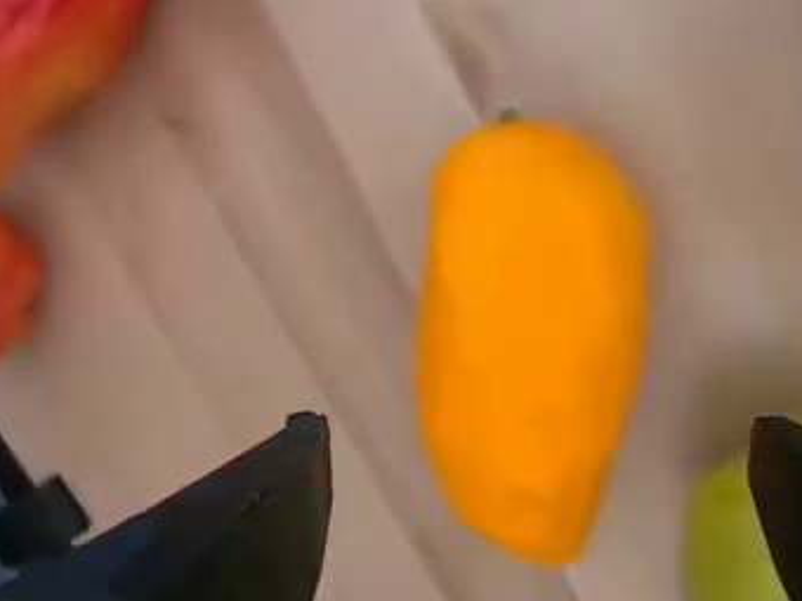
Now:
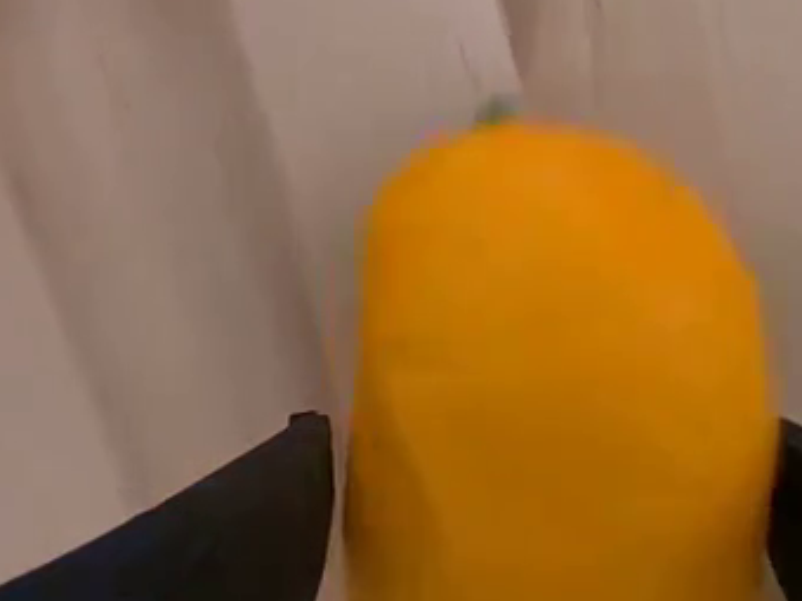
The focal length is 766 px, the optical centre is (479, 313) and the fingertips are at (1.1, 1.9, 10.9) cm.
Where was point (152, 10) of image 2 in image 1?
[284, 126]
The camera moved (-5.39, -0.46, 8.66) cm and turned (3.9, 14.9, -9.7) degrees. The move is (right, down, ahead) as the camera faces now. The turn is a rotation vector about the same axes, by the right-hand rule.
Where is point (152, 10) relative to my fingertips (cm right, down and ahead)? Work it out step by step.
In image 1: (284, 126)
Lens distortion: small
Corrected for the turn = (284, 126) rotated by (-3.9, -14.9, 9.7) degrees = (92, 114)
Shift in y = 114 - 10 = 104 px
Pixels from centre = 114 - 313 = -199 px
Depth = (focal length · move down - pixels from centre · move ahead) / shift = (766 · (-0.46) - (-199) · 8.66) / 104 = (-352.36 - (-1723.34)) / 104 = 1370.98 / 104 = 13.2 cm
Right of the camera = (x - centre x) · depth / focal length = (152 - 479) · 13.2 / 766 = -5.6 cm
Down from the camera = (y - centre y) · depth / focal length = (10 - 313) · 13.2 / 766 = -5.2 cm
From the fingertips = (right, down, depth) - fingertips = (-5.6, -5.2, 13.2) - (1.1, 1.9, 10.9) = (-6.7, -7.1, 2.3) cm
Between the fingers? no
